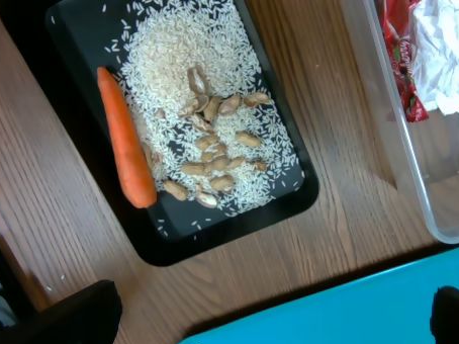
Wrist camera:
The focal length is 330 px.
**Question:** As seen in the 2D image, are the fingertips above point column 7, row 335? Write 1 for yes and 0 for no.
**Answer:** 1

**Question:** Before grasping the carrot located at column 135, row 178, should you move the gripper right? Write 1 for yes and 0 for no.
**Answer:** 0

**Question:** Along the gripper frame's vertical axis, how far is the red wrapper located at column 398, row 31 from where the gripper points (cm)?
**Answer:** up by 6.6cm

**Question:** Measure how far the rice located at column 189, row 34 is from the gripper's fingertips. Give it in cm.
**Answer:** ~27.4cm

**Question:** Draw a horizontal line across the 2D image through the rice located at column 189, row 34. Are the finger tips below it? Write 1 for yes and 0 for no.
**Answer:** 1

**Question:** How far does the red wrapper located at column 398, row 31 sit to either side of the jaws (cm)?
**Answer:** right by 10.1cm

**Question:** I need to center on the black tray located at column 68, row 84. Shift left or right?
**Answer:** left

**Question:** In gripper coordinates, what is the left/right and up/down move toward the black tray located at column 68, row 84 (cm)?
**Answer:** left by 19.5cm, up by 2.2cm

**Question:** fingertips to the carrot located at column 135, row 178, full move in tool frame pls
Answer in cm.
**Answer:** left by 13.3cm, down by 6.0cm, forward by 20.8cm

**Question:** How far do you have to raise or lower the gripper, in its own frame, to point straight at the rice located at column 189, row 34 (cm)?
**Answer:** up by 6.3cm

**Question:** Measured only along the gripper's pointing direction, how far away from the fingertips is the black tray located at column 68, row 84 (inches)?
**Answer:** ~9.5in

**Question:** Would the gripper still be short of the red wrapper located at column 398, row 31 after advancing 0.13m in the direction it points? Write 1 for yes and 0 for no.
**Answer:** 1

